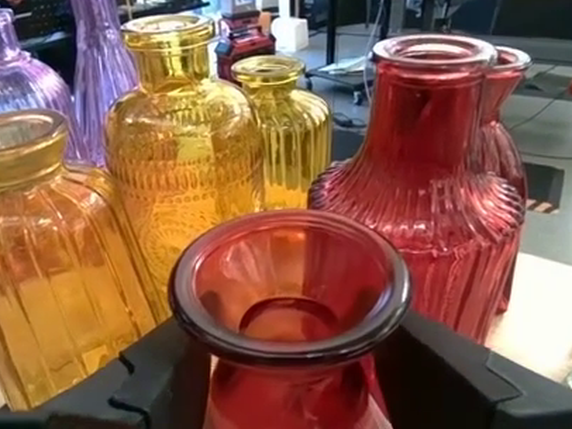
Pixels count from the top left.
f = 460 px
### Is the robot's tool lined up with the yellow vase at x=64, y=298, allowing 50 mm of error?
nope

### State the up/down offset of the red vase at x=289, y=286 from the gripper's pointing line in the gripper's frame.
10 mm up in the tool frame.

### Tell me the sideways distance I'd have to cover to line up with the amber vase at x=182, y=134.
Around 35 mm left.

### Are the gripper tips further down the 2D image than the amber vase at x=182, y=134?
Yep.

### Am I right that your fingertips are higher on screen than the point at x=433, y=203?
Nope.

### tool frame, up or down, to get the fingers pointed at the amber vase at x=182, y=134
Shift up.

